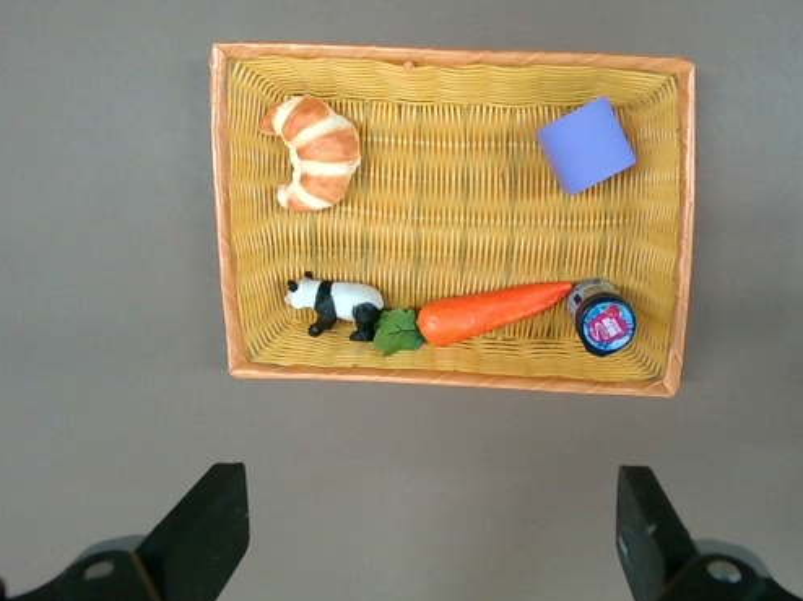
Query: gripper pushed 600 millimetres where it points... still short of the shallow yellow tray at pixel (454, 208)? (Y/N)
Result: N
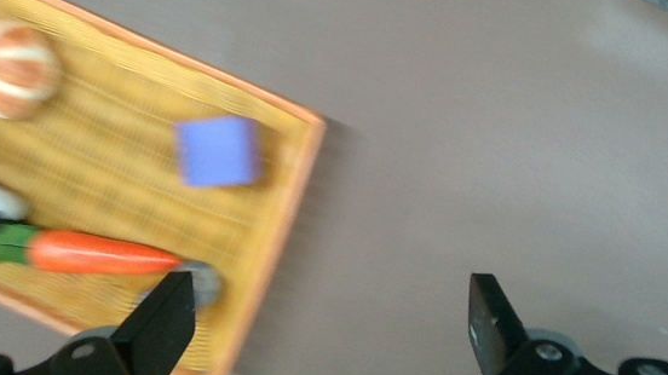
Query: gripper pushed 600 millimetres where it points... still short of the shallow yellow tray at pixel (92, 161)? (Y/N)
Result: N
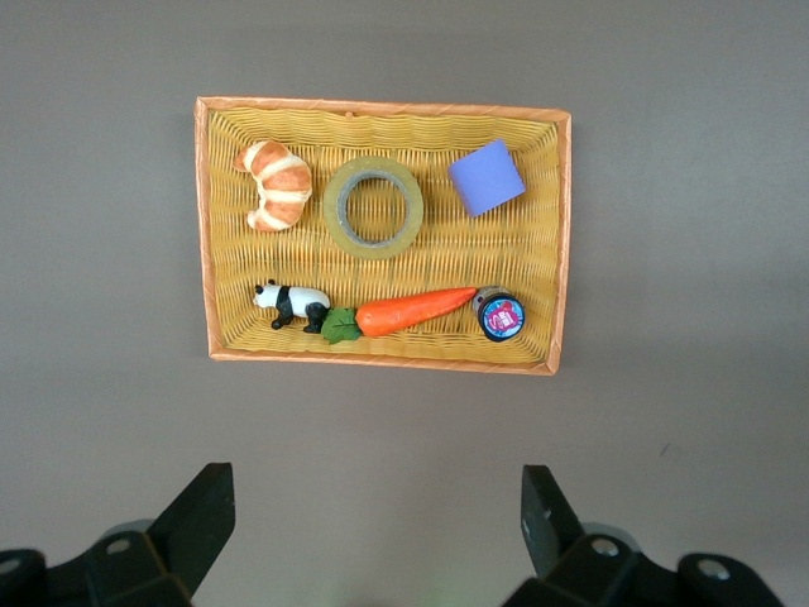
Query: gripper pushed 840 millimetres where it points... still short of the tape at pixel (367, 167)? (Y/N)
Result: N
